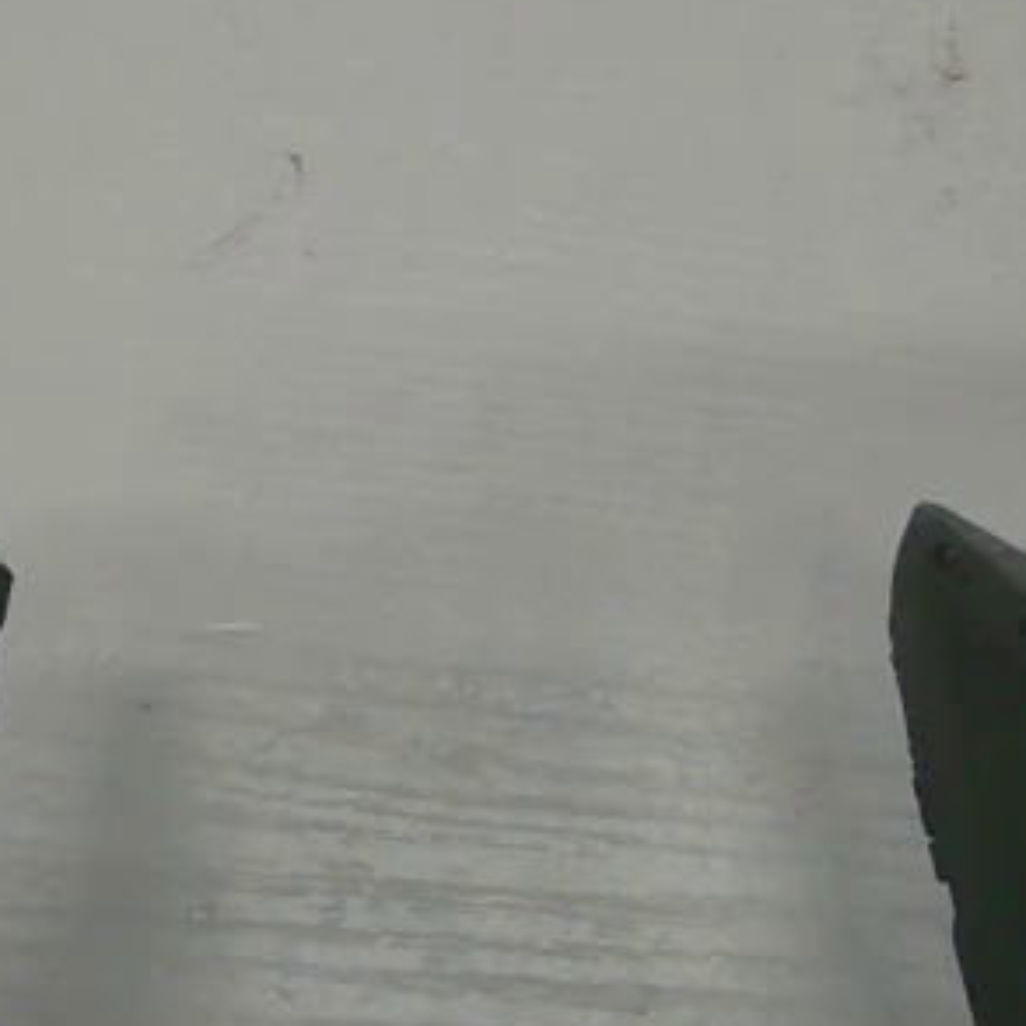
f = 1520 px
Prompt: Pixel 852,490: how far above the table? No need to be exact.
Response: Its height is 0.00 meters.

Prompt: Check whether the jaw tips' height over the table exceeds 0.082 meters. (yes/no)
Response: no

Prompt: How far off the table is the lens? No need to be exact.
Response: It's 0.18 meters up.

